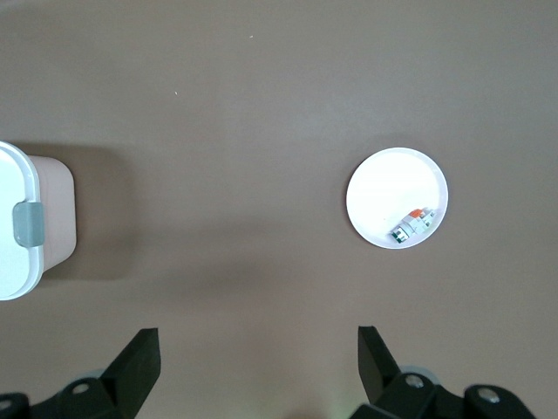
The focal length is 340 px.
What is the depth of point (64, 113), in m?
0.617
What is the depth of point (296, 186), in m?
0.628
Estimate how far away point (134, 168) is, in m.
0.628
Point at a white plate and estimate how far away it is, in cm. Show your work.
Location: (398, 181)
Edges: (397, 147), (397, 248)
Apparent size = 248 − 147 = 101 px
Physical size ≈ 18.3 cm
Distance from the camera = focal length × physical size / apparent size = 340 × 18.3 / 101 = 61.6 cm
